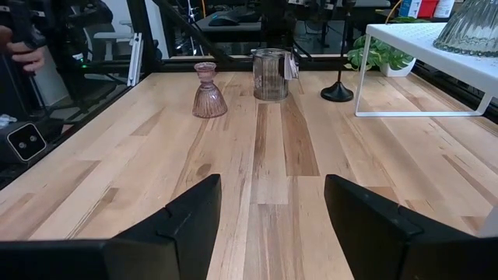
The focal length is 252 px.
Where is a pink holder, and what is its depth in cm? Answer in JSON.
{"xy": [209, 91], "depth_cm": 47.1}
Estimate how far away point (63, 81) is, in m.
0.654
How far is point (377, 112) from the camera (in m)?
0.471
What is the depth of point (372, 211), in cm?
7.2
